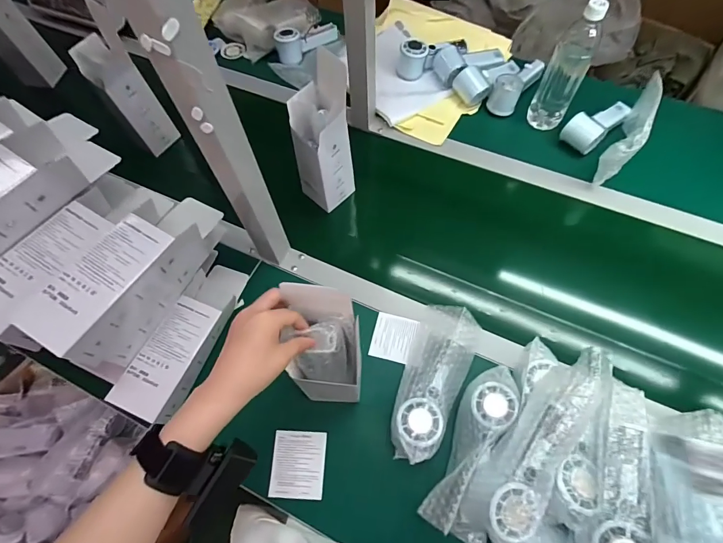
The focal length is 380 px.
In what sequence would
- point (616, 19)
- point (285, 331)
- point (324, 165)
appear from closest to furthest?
point (285, 331), point (324, 165), point (616, 19)

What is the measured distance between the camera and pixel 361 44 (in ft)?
2.018

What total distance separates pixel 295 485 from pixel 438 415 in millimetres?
211

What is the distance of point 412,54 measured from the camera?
0.762 m

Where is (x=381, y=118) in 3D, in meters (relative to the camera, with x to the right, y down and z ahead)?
(0.040, -0.307, 0.764)

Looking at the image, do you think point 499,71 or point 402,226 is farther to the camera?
point 402,226

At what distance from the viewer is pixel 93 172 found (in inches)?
18.62

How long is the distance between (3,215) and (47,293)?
0.296 ft

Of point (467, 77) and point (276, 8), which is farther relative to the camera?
point (276, 8)

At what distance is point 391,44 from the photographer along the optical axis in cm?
85.2

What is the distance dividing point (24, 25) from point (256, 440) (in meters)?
0.978

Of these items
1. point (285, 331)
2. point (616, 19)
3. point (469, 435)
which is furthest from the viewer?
point (616, 19)

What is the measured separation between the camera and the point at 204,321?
53.0cm

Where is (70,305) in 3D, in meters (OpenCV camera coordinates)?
(-0.304, 0.036, 0.398)

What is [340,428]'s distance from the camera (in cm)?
53.4

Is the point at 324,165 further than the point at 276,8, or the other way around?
the point at 276,8

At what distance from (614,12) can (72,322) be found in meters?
1.692

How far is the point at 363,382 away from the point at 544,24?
1.507 metres

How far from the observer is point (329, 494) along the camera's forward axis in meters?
0.500

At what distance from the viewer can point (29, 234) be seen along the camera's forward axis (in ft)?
1.416

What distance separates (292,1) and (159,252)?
0.806 m

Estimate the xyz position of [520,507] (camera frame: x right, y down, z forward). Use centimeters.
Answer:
(16.2, 24.0, 38.6)

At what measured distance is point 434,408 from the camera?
1.561 feet
